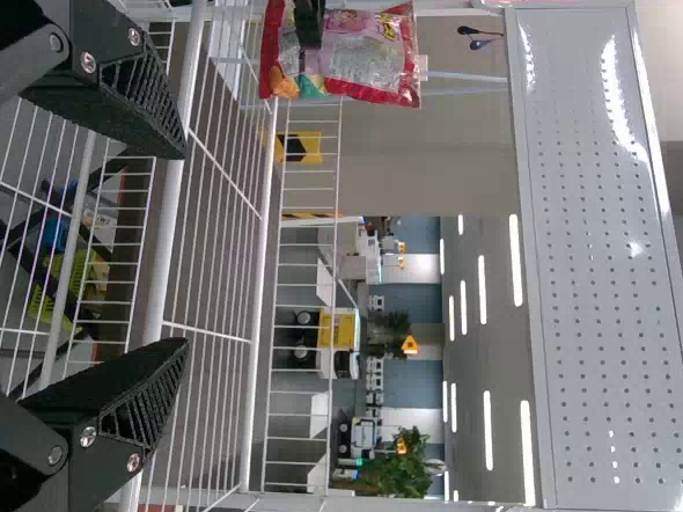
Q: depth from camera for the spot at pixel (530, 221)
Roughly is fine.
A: 23 inches
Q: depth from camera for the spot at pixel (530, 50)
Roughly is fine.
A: 25 inches
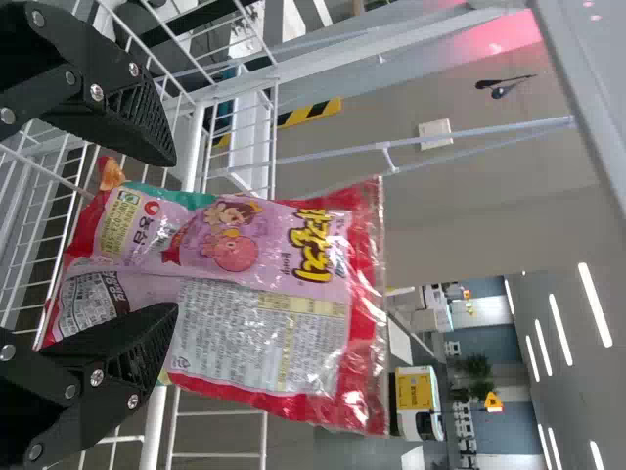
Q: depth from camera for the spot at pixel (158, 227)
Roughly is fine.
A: 10 inches
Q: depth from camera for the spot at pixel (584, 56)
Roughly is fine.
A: 11 inches
